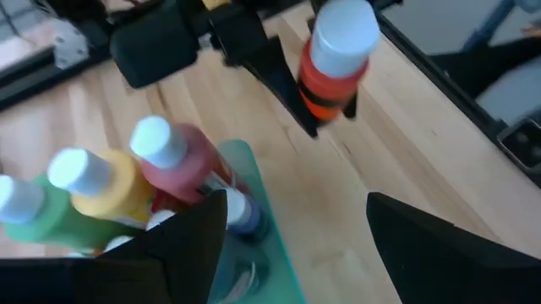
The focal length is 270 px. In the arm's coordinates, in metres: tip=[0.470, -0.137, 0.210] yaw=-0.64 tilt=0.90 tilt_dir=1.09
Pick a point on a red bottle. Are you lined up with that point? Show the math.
Red bottle: pixel (336, 62)
Spot straight below the gripper: (319, 269)
Gap right in the picture ≈ 0.021 m
Gap up in the picture ≈ 0.052 m
Picture right, in the arm's axes = (cos(yaw), sin(yaw)) = (cos(-0.64), sin(-0.64)) = (0.802, -0.597)
Picture up, in the arm's axes = (-sin(yaw), cos(yaw)) = (0.597, 0.802)
Move = gap right × picture right + gap up × picture up = 0.021 × (0.802, -0.597) + 0.052 × (0.597, 0.802) = (0.048, 0.029) m
Target = tip + move = (0.470, -0.137) + (0.048, 0.029) = (0.518, -0.108) m
Length of the move = √(0.048² + 0.029²) = 0.056 m
Lined up (within 0.02 m)? 0.056 ≥ 0.02, so no
